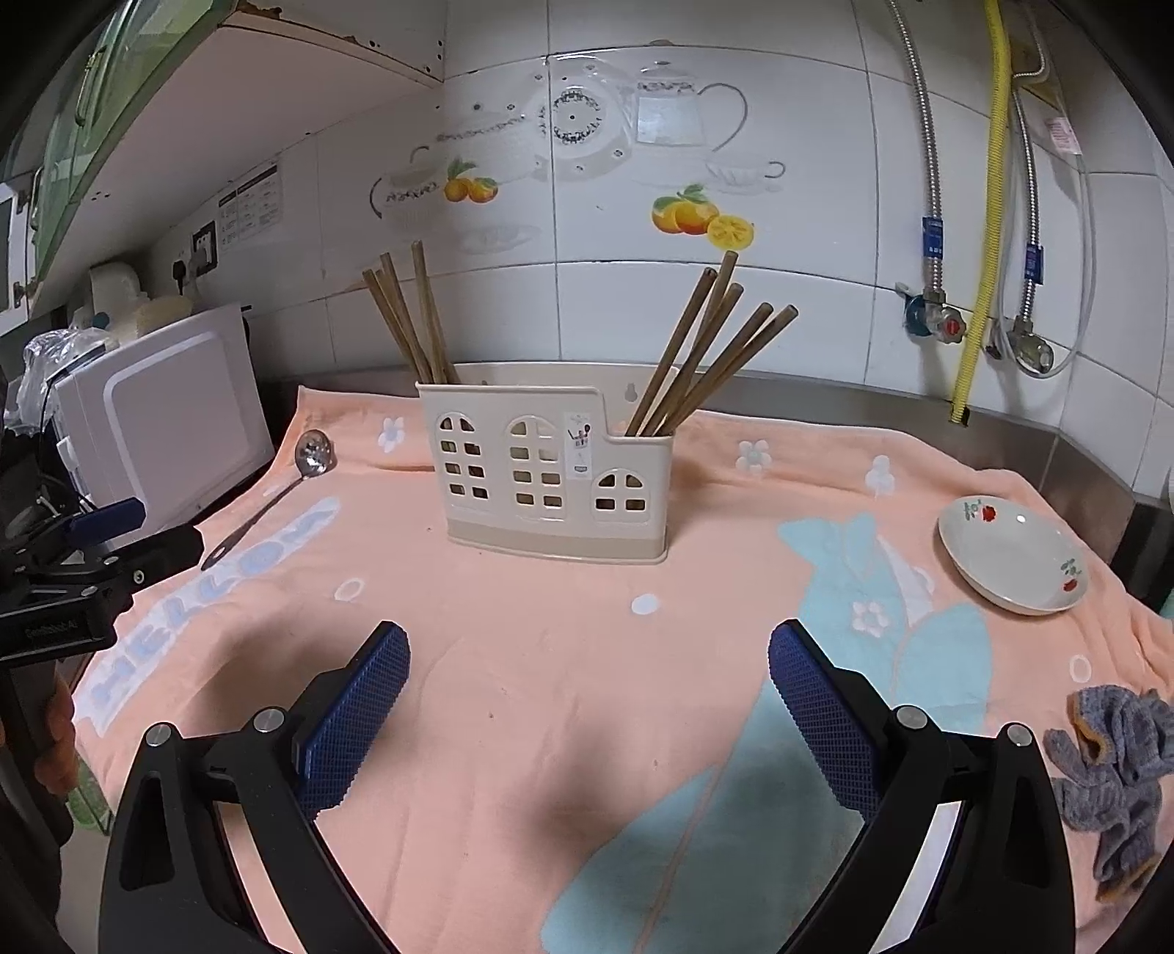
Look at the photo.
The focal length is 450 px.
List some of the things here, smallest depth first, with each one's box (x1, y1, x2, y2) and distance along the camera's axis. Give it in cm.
1. wooden chopstick: [655, 302, 774, 437]; 20.8 cm
2. wooden chopstick: [658, 305, 799, 436]; 25.9 cm
3. wooden chopstick: [640, 252, 737, 436]; 26.2 cm
4. wooden chopstick: [376, 252, 438, 383]; 26.5 cm
5. wooden chopstick: [641, 283, 743, 436]; 27.5 cm
6. beige plastic utensil holder: [418, 362, 673, 564]; 32.1 cm
7. wooden chopstick: [411, 240, 459, 384]; 32.7 cm
8. metal ladle: [201, 429, 336, 571]; 51.2 cm

